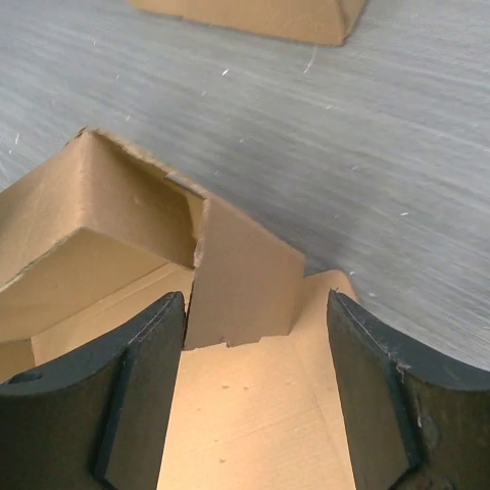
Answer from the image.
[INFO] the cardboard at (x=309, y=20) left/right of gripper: right
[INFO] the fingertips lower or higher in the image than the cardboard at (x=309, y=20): lower
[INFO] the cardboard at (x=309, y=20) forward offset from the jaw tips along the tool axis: 27.1 centimeters
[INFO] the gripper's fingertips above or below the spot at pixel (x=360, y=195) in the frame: below
